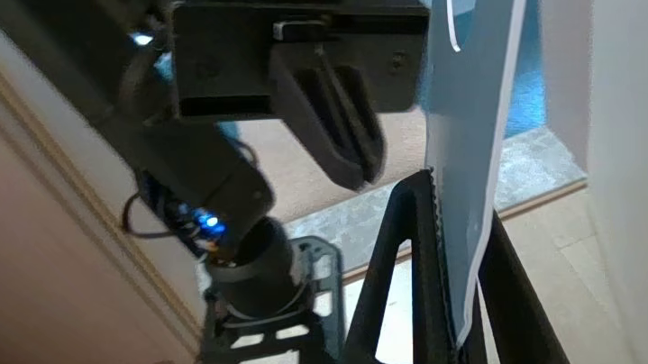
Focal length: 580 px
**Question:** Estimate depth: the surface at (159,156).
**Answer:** 45.7 centimeters.

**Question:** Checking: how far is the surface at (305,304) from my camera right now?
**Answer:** 58.4 centimeters.

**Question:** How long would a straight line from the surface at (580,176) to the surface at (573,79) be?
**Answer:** 24.4 centimeters.

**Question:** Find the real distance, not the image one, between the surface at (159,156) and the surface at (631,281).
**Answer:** 80.2 centimeters.

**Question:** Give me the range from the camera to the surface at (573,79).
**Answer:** 114.5 centimeters.

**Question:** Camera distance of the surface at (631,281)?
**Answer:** 91.5 centimeters.

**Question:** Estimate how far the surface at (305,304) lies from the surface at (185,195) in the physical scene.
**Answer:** 17.7 centimeters.

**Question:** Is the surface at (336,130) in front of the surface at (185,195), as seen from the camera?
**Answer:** Yes.

